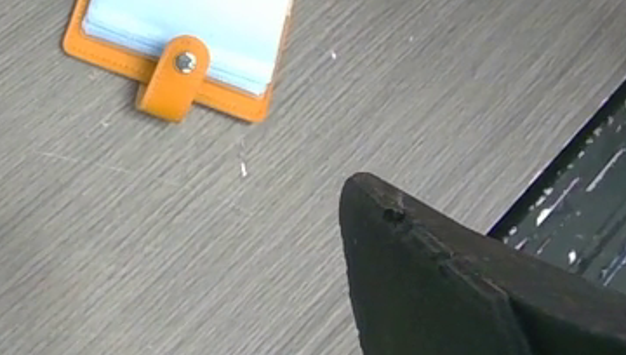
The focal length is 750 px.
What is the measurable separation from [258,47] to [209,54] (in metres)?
0.036

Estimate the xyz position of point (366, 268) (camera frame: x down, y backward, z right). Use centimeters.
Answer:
(1.5, -13.6, 0.8)

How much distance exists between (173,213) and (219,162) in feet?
0.111

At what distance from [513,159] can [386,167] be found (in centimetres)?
8.2

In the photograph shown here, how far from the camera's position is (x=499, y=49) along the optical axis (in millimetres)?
449

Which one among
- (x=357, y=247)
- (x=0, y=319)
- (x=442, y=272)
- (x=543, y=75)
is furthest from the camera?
(x=543, y=75)

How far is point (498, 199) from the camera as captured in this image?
44.3cm

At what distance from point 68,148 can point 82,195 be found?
0.022m

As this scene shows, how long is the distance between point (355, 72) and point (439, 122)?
0.184 ft

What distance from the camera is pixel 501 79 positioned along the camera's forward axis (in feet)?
1.471

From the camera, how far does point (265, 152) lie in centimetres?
37.4

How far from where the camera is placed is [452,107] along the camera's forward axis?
1.415ft

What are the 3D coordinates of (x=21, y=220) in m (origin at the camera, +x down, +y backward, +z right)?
(0.020, -0.314, -0.126)

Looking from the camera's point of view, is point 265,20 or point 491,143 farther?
point 491,143

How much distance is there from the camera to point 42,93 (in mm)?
320

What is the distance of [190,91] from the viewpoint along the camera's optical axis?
0.333 m

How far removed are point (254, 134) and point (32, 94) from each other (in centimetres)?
11.0

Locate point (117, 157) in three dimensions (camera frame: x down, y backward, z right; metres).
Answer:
(-0.008, -0.337, -0.089)

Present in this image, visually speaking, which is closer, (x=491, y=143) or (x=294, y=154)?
(x=294, y=154)

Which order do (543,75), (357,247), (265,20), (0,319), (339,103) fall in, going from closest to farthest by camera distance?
1. (357,247)
2. (0,319)
3. (265,20)
4. (339,103)
5. (543,75)

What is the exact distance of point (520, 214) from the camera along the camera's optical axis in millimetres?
452

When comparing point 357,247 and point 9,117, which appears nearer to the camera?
point 357,247

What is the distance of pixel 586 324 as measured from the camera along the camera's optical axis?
0.253 feet
